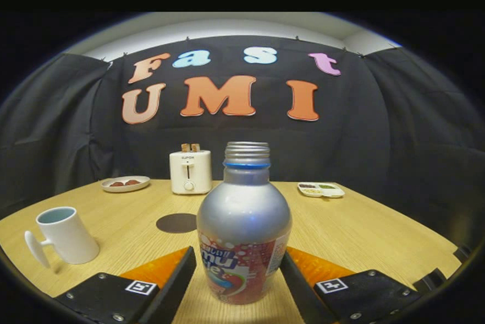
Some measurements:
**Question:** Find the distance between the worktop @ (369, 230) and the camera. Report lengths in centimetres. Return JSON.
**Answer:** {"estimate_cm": 28.2}

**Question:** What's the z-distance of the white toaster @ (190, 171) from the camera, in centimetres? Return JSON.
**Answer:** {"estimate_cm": 56.8}

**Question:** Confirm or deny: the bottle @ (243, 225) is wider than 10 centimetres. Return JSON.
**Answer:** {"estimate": false}

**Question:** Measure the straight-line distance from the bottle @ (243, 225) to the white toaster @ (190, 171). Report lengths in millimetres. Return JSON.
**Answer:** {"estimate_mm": 494}

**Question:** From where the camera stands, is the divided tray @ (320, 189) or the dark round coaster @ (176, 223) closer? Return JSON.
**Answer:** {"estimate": "dark round coaster"}

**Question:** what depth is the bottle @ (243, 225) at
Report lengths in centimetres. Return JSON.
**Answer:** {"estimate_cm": 10.0}

